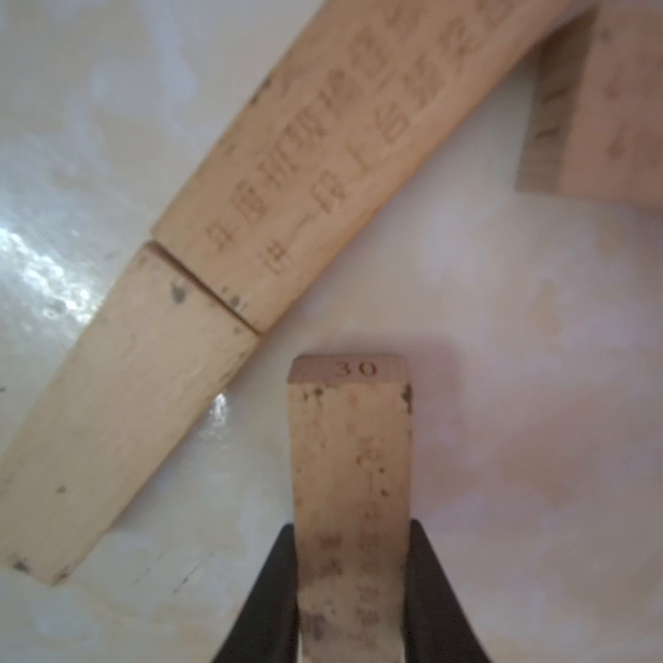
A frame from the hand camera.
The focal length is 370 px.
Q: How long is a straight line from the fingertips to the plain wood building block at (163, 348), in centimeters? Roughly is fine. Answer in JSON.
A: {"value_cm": 6}
